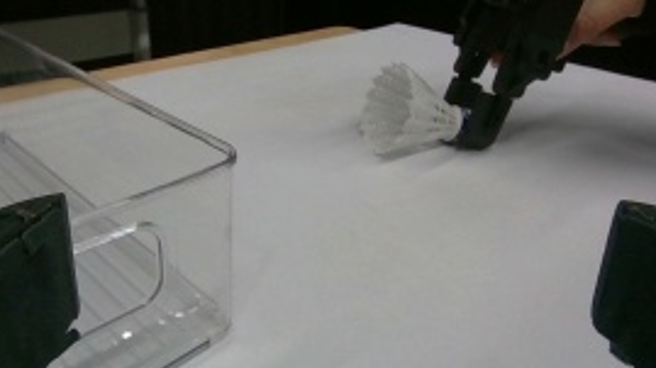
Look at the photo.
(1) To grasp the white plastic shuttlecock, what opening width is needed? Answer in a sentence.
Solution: A grasp on the white plastic shuttlecock requires a jaw opening of about 5.6 cm.
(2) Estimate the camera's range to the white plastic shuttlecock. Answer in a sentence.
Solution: Judging by eye, the white plastic shuttlecock is 35.4 cm from the camera.
